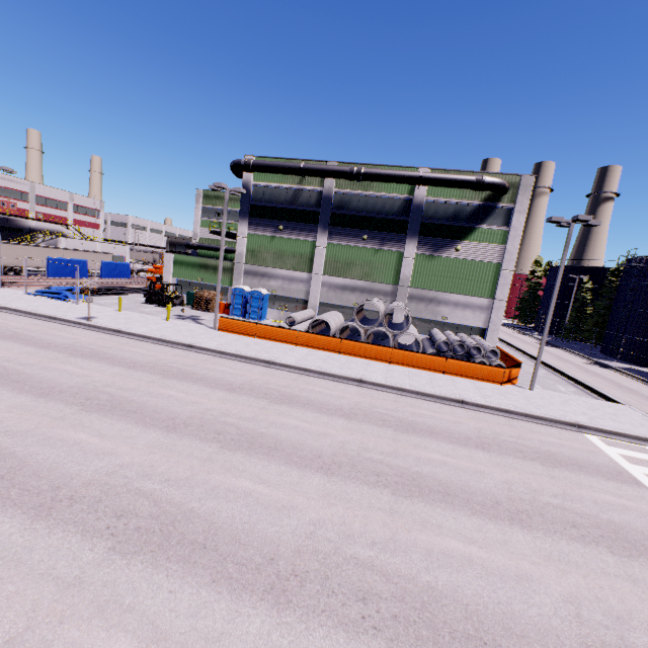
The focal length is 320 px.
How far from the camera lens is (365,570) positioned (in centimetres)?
614

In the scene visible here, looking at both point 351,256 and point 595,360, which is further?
point 595,360

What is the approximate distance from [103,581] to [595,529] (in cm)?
1094

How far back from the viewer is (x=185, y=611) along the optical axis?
5.01 meters

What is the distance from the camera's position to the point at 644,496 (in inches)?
395

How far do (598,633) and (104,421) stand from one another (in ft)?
41.0

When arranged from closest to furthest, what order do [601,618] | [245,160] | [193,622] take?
1. [193,622]
2. [601,618]
3. [245,160]

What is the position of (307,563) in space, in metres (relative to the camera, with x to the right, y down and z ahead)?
(-0.32, 4.52, 6.12)

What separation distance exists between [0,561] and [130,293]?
35.9 m

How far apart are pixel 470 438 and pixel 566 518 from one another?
13.1ft

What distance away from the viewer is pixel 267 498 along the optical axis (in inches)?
302

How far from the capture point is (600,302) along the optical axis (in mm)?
47781

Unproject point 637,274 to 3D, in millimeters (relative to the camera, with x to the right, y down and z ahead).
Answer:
(36542, -5726, 37781)

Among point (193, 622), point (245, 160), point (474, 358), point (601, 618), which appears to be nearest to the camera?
point (193, 622)

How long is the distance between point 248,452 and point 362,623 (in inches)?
205

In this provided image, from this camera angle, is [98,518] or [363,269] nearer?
[98,518]

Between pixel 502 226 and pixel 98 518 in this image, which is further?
pixel 502 226

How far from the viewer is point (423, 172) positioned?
85.5 ft

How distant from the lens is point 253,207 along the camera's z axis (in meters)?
31.2

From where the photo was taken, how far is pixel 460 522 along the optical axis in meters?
7.76

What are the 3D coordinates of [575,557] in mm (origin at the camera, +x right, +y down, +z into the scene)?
(5588, 5183, 7195)

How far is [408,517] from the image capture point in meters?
7.69

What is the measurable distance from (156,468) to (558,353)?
4274cm
